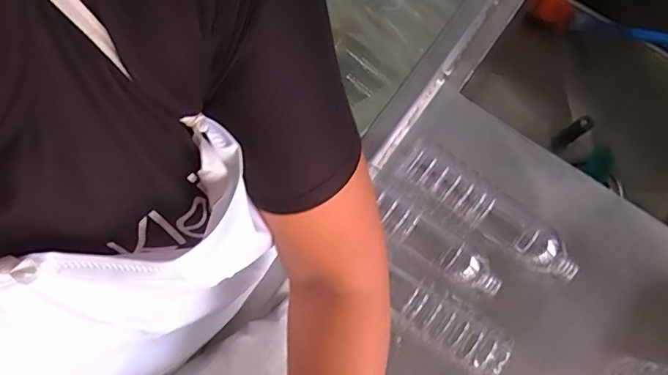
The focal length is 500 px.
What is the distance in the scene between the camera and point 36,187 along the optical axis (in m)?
0.202

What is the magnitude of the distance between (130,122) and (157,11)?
0.047 metres

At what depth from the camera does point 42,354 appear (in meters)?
0.279

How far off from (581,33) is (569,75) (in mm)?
85

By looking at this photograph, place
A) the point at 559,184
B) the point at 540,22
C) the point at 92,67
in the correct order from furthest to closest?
the point at 540,22 → the point at 559,184 → the point at 92,67

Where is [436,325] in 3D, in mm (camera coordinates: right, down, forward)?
(105, 141, 505)

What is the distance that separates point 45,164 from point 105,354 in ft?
0.559

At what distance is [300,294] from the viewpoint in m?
0.352

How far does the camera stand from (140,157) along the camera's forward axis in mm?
219

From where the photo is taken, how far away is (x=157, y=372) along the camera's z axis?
1.361 feet

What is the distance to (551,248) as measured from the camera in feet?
1.626

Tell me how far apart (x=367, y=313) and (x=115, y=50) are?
22.4 centimetres

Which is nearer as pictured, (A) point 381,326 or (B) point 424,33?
(A) point 381,326

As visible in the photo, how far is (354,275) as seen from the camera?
0.328m

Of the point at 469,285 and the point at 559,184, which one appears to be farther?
the point at 559,184

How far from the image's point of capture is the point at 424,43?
107.2cm

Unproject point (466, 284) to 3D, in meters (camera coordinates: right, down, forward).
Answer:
(0.134, 0.098, 0.501)

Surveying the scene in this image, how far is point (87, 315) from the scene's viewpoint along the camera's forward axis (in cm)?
28.0

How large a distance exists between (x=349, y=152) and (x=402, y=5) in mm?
879

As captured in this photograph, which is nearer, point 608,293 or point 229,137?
point 229,137

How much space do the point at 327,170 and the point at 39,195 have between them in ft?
0.485

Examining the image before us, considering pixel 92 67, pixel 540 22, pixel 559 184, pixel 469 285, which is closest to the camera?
pixel 92 67

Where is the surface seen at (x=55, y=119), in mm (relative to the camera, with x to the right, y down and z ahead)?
(-109, -27, 193)
